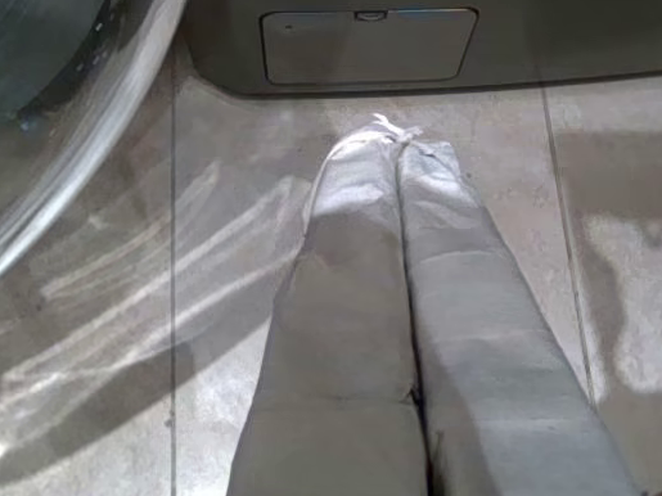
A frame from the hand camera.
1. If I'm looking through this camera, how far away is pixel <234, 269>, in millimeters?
I'd say 694 millimetres.
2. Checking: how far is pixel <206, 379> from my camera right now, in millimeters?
Somewhere near 667 millimetres.
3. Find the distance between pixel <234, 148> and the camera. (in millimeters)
Pixel <234, 148> sits about 724 millimetres away.
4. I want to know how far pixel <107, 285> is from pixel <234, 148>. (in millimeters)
Around 159 millimetres, point to point.
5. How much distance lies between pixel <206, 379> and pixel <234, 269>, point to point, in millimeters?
Close to 93 millimetres.
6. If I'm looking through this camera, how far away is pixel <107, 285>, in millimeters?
Somewhere near 686 millimetres.
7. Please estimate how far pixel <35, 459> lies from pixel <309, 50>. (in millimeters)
Estimated: 381 millimetres.
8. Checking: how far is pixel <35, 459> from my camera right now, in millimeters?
Pixel <35, 459> sits about 646 millimetres away.
